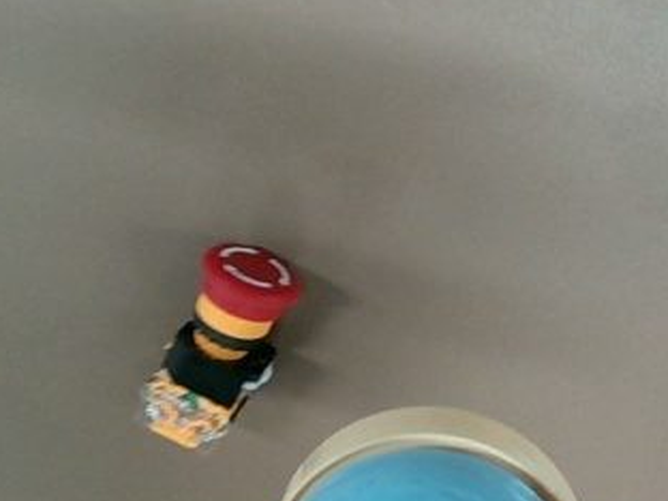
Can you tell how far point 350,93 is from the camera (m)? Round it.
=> 0.32 m.
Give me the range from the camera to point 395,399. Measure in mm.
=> 344 mm.
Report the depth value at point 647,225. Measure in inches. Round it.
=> 12 in.
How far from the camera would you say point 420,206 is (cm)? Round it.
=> 32 cm.
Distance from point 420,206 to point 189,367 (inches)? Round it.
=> 4 in.
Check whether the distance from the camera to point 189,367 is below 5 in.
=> No.
